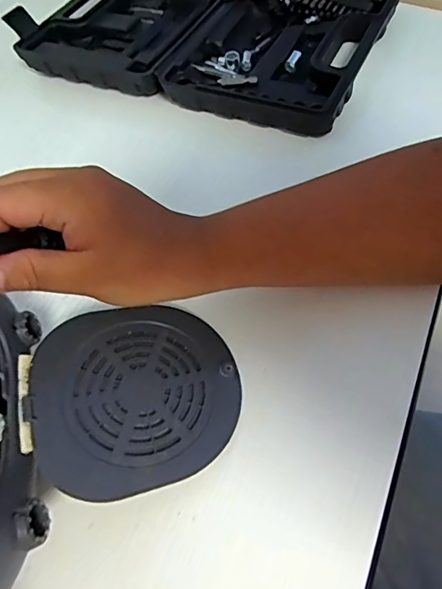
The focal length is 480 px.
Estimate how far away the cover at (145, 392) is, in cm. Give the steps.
Edge pixels: (24, 404), (241, 404)
Actual size ≈ 12.2 cm
Size in the image = 241 − 24 = 217 px
Distance = focal length × actual size ÷ size in the image = 480 × 12.2 ÷ 217 = 27.0 cm
